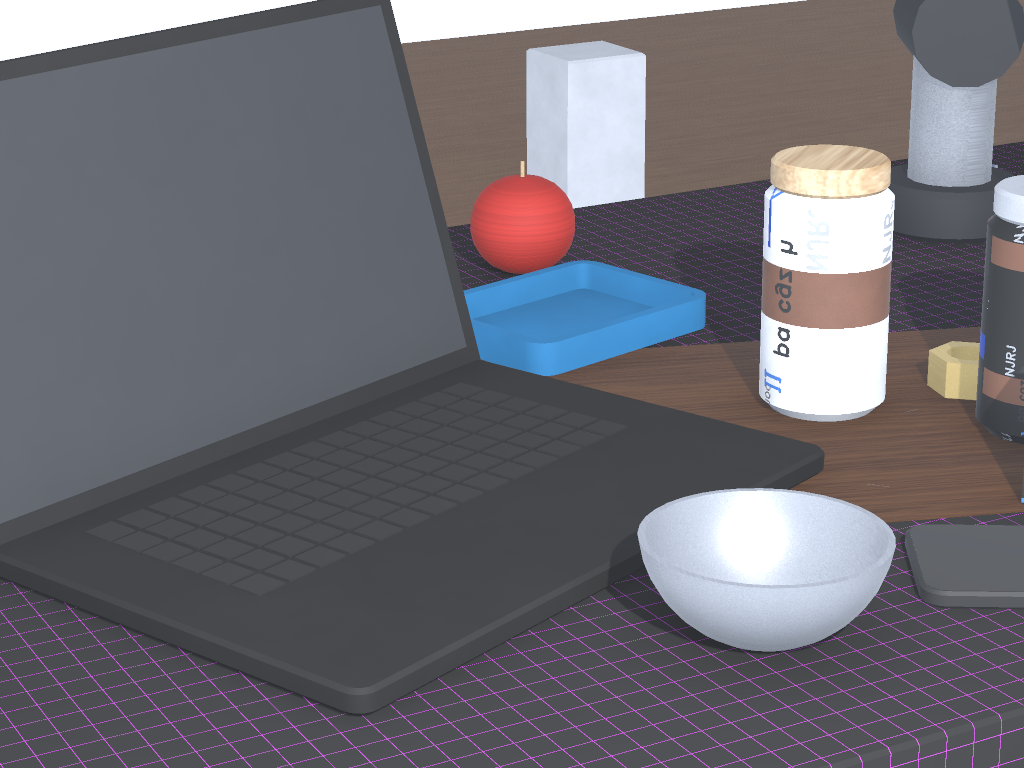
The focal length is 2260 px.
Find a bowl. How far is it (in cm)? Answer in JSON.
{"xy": [765, 555], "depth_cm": 98.7}
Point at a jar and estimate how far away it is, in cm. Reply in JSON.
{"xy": [826, 282], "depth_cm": 116.1}
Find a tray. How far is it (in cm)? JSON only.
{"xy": [578, 316], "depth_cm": 136.0}
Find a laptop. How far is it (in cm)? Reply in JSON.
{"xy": [292, 372], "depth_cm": 115.2}
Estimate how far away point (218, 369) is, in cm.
111.6
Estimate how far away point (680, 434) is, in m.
1.140
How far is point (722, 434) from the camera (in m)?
1.140
